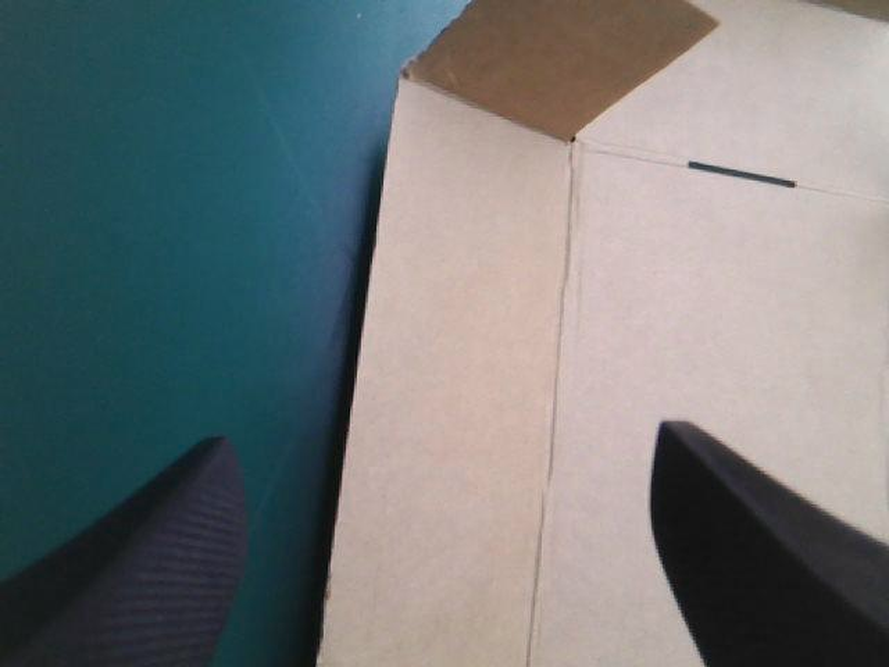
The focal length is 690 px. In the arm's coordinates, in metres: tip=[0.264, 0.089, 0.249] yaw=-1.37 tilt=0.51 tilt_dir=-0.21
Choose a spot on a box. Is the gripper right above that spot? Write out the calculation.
Box: pixel (634, 229)
Where the gripper would land: (359, 421)
Error right in the image ≈ 0.139 m
Error up in the image ≈ 0.084 m
Image right, in the arm's axes = (cos(yaw), sin(yaw)) = (cos(-1.37), sin(-1.37)) = (0.199, -0.980)
Image up, in the arm's axes = (-sin(yaw), cos(yaw)) = (0.980, 0.199)
Move = error right * image right + error up * image up = 0.139 * (0.199, -0.980) + 0.084 * (0.980, 0.199) = (0.110, -0.120) m
Target = tip + move = (0.264, 0.089) + (0.110, -0.120) = (0.374, -0.031) m
Distance to move = sqrt(0.110^2 + (-0.120)^2) = 0.163 m
Lined up (within 0.02 m)? 0.163 >= 0.02, so no
